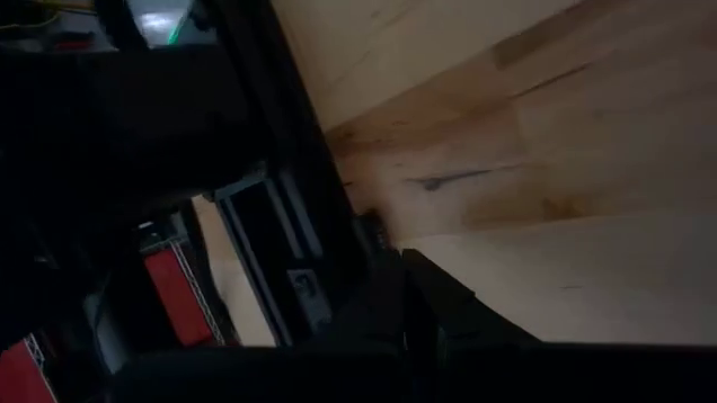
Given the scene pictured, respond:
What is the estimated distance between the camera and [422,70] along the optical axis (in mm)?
99

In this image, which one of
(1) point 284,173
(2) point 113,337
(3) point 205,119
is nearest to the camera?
(3) point 205,119

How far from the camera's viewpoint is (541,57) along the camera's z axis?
0.255 feet

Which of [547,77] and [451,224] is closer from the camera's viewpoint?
[547,77]

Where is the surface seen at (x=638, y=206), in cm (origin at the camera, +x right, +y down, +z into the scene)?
(5.9, 0.1, 7.5)

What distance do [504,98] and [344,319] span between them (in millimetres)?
62

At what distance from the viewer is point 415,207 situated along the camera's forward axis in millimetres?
117

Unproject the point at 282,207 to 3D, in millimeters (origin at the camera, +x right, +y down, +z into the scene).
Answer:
(-29, 2, 139)

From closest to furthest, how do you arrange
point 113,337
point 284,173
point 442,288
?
point 442,288
point 284,173
point 113,337

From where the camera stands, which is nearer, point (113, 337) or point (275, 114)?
point (275, 114)

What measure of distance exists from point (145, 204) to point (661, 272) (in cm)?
13.9

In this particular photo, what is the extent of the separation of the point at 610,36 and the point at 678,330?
0.212ft

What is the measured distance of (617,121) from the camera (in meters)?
0.073

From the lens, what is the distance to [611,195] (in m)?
0.078

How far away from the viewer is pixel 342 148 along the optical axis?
13.0 cm

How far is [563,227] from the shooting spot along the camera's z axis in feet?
0.287

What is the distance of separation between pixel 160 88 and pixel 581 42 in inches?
4.07

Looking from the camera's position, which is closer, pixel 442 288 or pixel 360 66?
pixel 442 288

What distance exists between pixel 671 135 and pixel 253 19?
0.122 meters

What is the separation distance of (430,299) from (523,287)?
0.140ft

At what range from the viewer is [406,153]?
0.112 m

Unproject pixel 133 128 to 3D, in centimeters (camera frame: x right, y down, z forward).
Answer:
(-6.1, -2.0, 9.8)

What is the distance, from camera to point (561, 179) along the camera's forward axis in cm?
8.4
